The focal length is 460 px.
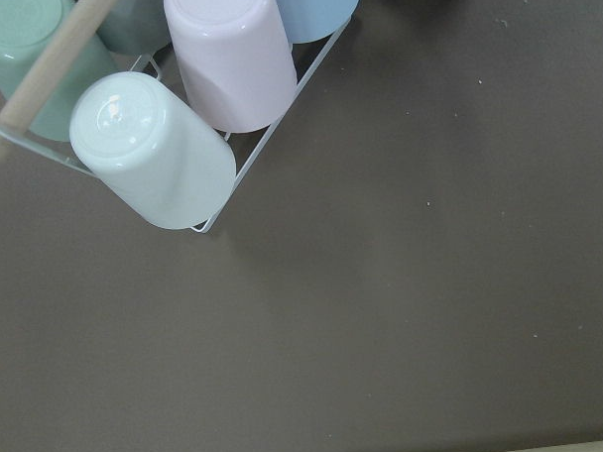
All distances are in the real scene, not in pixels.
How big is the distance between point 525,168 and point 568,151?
3.8 cm

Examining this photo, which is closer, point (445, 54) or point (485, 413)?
point (485, 413)

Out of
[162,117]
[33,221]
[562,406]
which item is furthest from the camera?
[33,221]

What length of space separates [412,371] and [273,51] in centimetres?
26.3

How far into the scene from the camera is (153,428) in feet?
1.24

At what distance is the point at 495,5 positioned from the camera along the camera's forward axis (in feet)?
1.27

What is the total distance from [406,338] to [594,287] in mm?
154

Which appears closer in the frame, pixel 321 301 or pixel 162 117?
pixel 162 117

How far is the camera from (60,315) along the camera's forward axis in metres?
0.39

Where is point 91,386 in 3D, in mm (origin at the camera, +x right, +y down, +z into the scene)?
(-176, 134, 385)

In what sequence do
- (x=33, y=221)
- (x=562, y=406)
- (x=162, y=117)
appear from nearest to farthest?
1. (x=162, y=117)
2. (x=562, y=406)
3. (x=33, y=221)

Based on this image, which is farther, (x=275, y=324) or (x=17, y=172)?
(x=17, y=172)

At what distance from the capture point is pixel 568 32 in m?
0.38

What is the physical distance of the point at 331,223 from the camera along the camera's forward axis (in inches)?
15.07

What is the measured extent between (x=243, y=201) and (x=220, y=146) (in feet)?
0.36

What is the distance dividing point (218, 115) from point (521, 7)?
0.28 meters

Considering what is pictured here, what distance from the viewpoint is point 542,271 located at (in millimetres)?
369

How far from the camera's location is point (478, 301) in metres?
0.37

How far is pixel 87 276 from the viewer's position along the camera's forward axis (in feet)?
1.29

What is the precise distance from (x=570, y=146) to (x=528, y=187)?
4.9cm

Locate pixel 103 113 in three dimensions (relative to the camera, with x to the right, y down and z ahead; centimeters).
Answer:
(-9.9, -5.7, 23.2)

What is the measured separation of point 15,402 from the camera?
0.39 metres

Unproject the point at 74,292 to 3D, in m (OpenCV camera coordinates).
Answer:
(-0.193, 0.057, 0.392)
